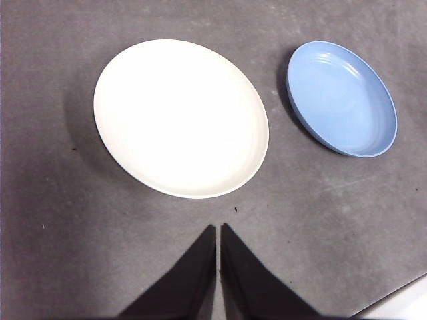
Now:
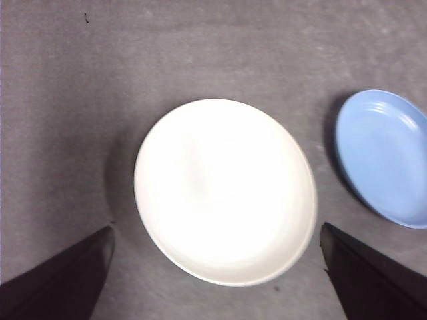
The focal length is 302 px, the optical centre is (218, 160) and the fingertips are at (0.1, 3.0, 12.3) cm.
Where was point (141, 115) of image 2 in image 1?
[100, 55]
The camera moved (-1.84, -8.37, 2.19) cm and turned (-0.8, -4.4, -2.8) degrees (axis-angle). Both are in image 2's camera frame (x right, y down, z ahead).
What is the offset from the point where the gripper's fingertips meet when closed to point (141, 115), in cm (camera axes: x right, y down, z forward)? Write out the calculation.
Same point in image 1: (100, 55)
Lens distortion: small
Without the rotation = (100, 55) rotated by (0.8, 4.4, 2.8) degrees = (131, 48)
Disparity in y = 48 - 115 = -67 px
Pixels from centre = 48 - 160 = -112 px
Depth = (focal length * move down - pixels from centre * move ahead) / disparity = (302 * (-8.37) - (-112) * 2.19) / (-67) = (-2527.74 - (-245.28)) / (-67) = -2282.46 / (-67) = 34.1 cm
Right of the camera = (x - centre x) * depth / focal length = (141 - 218) * 34.1 / 302 = -8.7 cm
Down from the camera = (y - centre y) * depth / focal length = (115 - 160) * 34.1 / 302 = -5.1 cm
From the fingertips = (right, down, depth) - fingertips = (-8.7, -5.1, 34.1) - (0.1, 3.0, 12.3) = (-8.8, -8.1, 21.8) cm
Between the fingers? no
